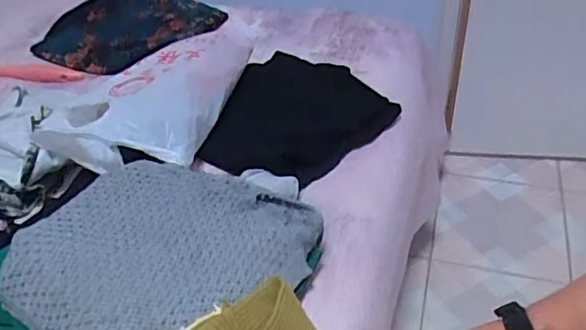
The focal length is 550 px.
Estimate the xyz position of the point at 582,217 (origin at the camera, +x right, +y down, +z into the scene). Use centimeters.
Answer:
(66.9, 12.1, 125.1)

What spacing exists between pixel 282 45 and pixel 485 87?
21.91 inches

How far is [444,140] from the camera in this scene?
4.506ft

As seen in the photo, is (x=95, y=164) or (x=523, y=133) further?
(x=523, y=133)

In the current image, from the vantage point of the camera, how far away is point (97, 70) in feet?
3.599

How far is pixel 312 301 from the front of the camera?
634 mm

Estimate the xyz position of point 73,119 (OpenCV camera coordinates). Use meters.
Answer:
(-0.313, -0.066, 0.804)

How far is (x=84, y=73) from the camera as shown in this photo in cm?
108.8

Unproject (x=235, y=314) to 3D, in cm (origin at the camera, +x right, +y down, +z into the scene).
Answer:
(-5.5, 14.4, 53.9)

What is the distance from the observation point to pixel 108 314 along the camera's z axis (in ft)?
1.754

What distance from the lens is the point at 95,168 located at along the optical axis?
79.4cm

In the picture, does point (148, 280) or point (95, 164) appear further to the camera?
point (95, 164)

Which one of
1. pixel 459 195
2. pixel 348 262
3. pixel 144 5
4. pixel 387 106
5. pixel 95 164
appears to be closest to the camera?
pixel 348 262

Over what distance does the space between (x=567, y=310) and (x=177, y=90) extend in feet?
1.968

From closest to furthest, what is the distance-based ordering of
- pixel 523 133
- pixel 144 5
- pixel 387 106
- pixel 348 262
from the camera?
pixel 348 262 → pixel 387 106 → pixel 144 5 → pixel 523 133

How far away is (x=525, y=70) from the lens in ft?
4.575

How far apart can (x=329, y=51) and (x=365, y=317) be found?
592mm

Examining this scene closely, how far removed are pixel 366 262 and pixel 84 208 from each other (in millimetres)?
337

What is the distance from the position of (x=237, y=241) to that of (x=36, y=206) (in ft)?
1.258

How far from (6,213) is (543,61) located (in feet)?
4.130

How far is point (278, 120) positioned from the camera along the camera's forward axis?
81.9 cm

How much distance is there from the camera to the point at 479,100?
1.366 meters

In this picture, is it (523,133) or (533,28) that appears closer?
(533,28)
